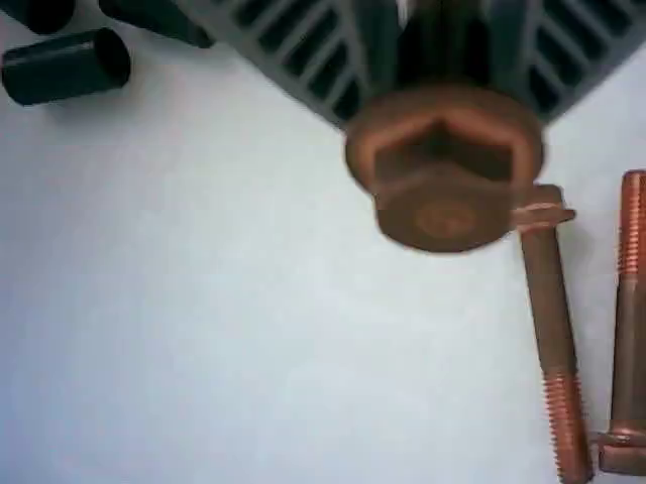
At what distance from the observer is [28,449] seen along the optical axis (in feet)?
0.81

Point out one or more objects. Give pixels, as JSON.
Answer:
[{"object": "copper bolt", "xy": [444, 186]}]

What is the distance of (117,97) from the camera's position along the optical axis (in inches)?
9.14
